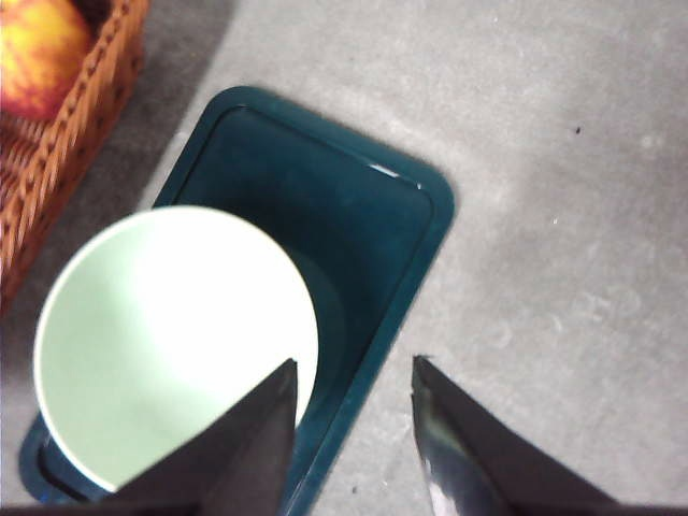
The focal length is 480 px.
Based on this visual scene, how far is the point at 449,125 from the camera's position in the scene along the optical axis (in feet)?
0.94

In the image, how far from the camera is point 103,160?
302 millimetres

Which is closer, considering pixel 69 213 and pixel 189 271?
pixel 189 271

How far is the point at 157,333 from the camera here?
0.27 meters

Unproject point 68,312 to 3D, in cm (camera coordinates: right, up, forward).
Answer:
(-13.7, -2.7, 23.4)

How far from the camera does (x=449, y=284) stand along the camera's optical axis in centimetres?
27.5

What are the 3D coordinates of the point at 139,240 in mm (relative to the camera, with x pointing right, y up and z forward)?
(-104, 8, 238)

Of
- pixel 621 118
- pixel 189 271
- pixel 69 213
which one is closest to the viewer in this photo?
pixel 189 271

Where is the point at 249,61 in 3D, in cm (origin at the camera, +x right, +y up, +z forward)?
(-6.4, 12.0, 30.1)

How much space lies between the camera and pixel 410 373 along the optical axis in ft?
0.89

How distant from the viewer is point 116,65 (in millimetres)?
248

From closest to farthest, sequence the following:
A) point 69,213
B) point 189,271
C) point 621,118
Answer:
1. point 189,271
2. point 621,118
3. point 69,213

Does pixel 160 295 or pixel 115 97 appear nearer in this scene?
pixel 160 295

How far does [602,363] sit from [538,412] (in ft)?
0.14

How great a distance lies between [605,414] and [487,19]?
9.21 inches

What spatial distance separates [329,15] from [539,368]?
24.1 cm

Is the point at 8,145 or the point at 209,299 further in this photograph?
the point at 8,145

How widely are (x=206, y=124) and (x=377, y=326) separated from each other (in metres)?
0.16

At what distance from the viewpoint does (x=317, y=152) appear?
0.943 ft

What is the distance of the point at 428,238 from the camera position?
0.27 metres

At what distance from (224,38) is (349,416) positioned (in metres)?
0.24

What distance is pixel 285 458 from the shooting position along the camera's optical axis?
0.11 meters

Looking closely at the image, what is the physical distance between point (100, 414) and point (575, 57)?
32.3cm
